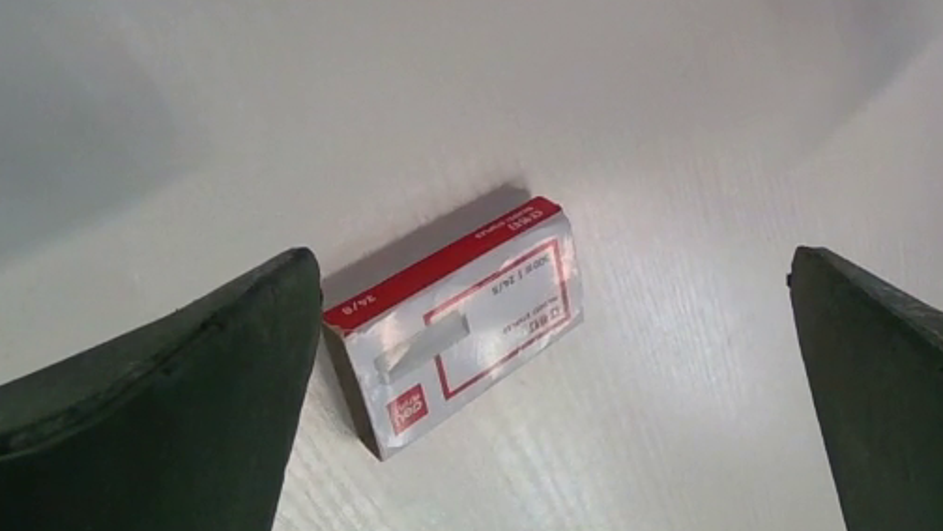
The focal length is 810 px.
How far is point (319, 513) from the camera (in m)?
0.197
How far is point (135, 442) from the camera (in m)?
0.084
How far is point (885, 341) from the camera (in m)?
0.106
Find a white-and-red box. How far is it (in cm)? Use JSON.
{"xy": [440, 330], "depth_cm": 19.6}
